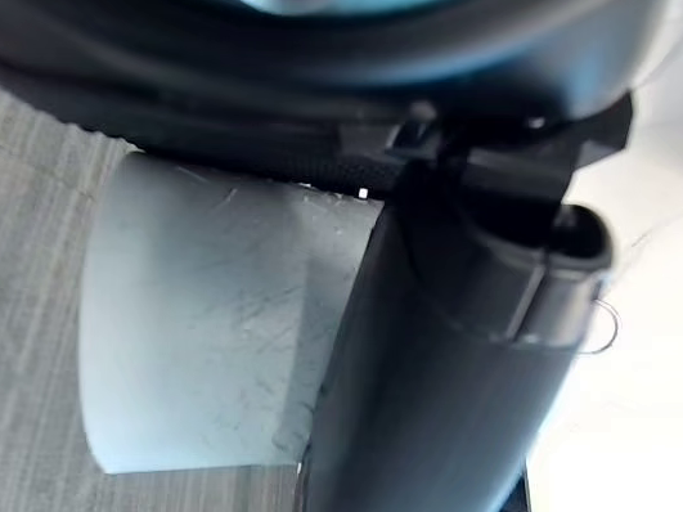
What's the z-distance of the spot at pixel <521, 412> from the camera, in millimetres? 59 mm
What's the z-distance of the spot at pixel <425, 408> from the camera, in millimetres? 59 mm
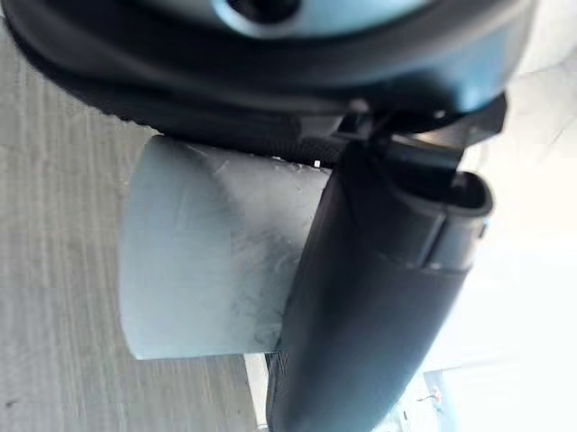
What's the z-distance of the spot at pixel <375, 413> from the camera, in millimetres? 70 mm
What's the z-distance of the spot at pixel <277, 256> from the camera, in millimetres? 81 mm
